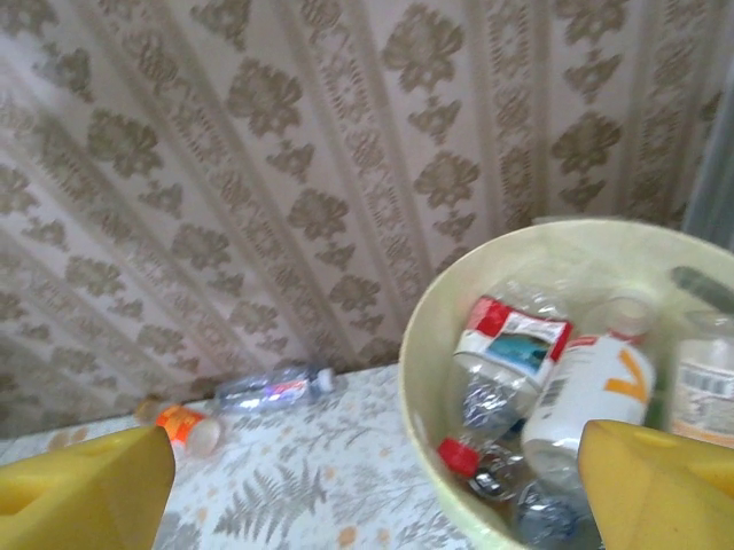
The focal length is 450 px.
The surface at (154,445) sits 9 cm from the camera.
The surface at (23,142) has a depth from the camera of 40 cm.
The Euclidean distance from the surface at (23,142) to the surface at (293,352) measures 40 cm.
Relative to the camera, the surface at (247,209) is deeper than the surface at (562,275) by 9 cm.
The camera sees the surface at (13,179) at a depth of 43 cm.
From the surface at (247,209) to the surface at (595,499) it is 44 cm.
